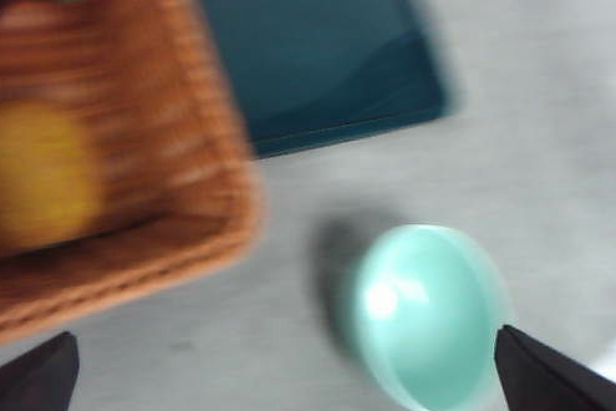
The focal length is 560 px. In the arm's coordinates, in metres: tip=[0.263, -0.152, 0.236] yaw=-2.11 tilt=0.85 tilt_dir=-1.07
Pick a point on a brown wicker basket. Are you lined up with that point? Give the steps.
Brown wicker basket: pixel (126, 55)
Where the gripper would land if lowered straight down: (90, 386)
Gap right in the picture ≈ -0.008 m, after correcting for the viewing angle (in raw pixels, the point is right of the landing spot)
Gap up in the picture ≈ 0.181 m
Picture right, in the arm's axes = (cos(yaw), sin(yaw)) = (cos(-2.11), sin(-2.11)) = (-0.513, -0.858)
Picture up, in the arm's axes = (-sin(yaw), cos(yaw)) = (0.858, -0.513)
Move = gap right · picture right + gap up · picture up = -0.008 · (-0.513, -0.858) + 0.181 · (0.858, -0.513) = (0.159, -0.086) m
New position = tip + move = (0.263, -0.152) + (0.159, -0.086) = (0.422, -0.238) m
Length of the move = √(0.159² + (-0.086)²) = 0.181 m
Lined up (within 0.02 m)? 0.181 ≥ 0.02, so no
